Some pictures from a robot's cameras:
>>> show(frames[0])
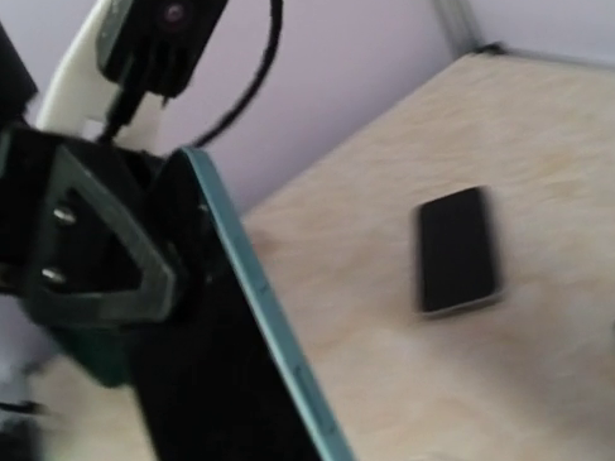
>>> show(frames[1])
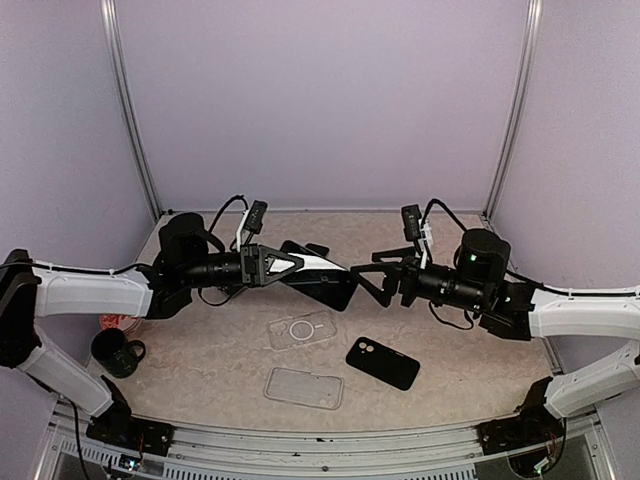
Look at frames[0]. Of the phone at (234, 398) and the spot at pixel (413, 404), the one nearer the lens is the phone at (234, 398).
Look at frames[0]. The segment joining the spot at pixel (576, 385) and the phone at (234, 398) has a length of 30.1 cm.
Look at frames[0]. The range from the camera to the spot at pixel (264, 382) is 14.5 cm.
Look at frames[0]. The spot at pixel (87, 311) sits 20.0 cm from the camera.
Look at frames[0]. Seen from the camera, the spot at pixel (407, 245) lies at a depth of 58.3 cm.
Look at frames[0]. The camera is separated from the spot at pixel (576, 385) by 38.3 cm.
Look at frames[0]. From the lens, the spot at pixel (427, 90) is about 82.3 cm away.
